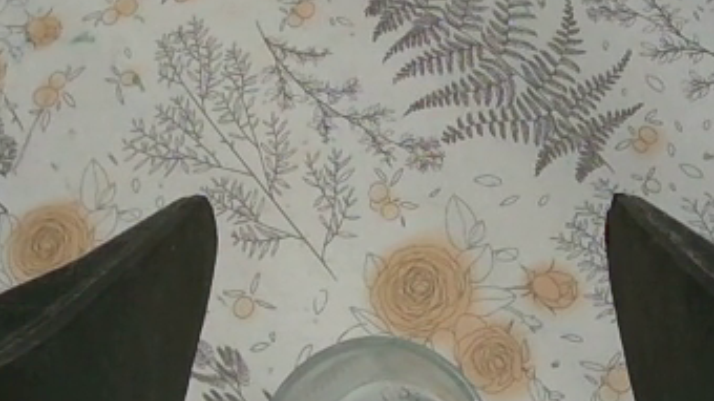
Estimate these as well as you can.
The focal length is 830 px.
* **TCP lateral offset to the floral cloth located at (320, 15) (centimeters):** left 4.8
